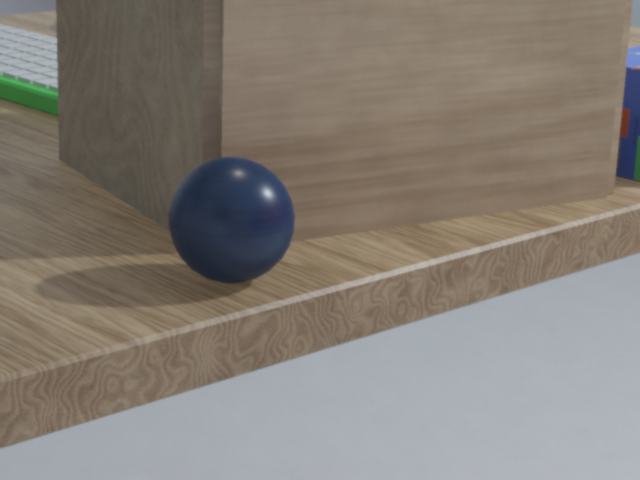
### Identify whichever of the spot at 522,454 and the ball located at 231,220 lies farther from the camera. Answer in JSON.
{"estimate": "spot at 522,454"}

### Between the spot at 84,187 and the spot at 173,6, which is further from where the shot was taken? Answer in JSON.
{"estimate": "spot at 84,187"}

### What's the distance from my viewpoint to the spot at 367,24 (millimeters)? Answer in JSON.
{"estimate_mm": 702}

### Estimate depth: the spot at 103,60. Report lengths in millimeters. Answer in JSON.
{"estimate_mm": 774}

